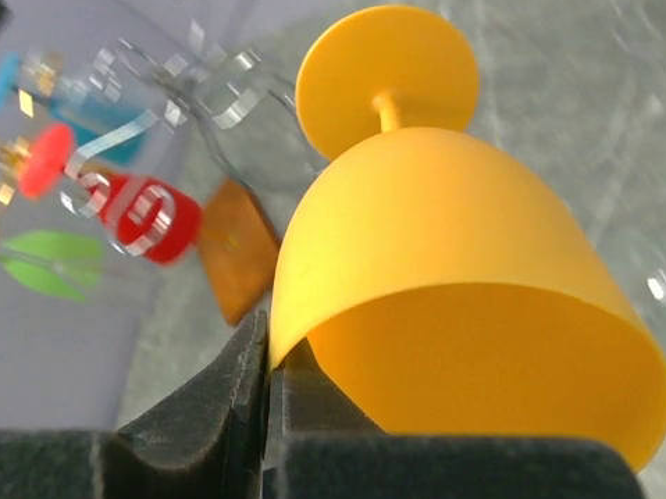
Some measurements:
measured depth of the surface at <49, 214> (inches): 28.9
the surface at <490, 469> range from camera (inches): 1.3
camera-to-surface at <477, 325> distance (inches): 6.4
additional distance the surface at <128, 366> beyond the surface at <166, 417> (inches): 34.7
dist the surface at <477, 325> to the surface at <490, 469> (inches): 5.2
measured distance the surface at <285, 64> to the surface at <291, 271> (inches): 32.6
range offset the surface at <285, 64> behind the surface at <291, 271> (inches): 30.6
